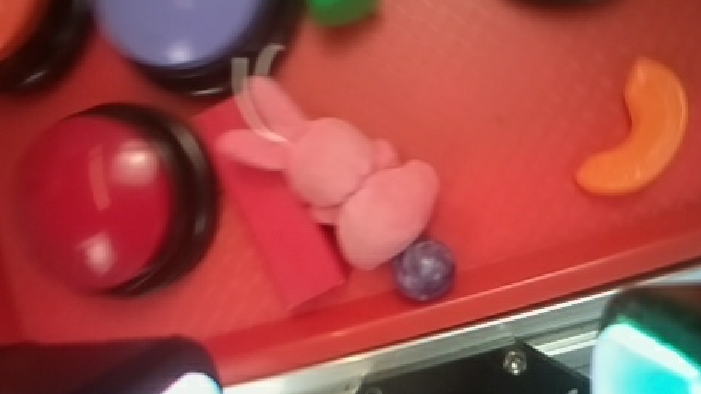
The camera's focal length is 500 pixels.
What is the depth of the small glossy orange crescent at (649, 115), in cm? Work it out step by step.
Real size ≈ 5.8 cm
Edges: (608, 195), (673, 72)
Size in the image = √((673 - 608)² + (195 - 72)²) = 139 px
Depth = focal length · real size / size in the image = 500 · 5.8 / 139 = 20.9 cm
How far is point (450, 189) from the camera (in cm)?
21.7
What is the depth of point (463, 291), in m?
0.20
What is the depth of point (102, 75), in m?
0.22
